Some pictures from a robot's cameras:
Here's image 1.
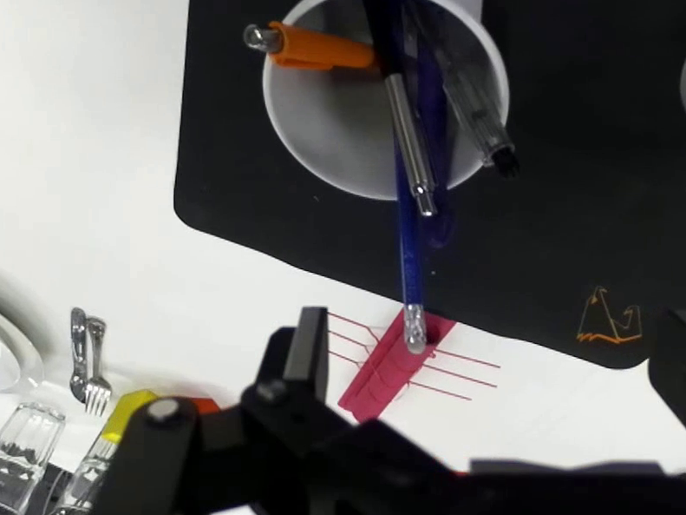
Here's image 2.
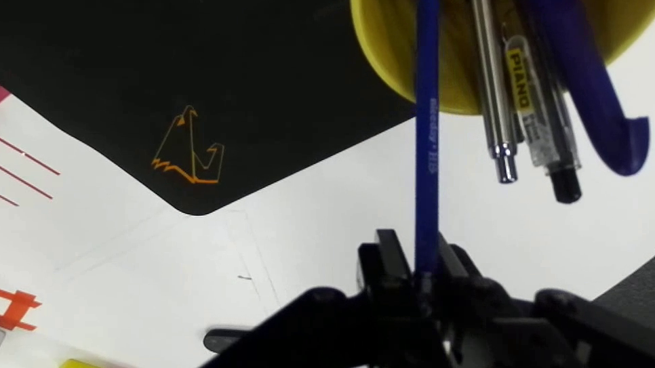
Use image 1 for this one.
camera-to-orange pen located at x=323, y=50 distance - 22.4 cm.
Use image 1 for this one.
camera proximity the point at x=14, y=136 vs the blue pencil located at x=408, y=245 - The blue pencil located at x=408, y=245.
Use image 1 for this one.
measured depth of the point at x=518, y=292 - 44.0 cm.
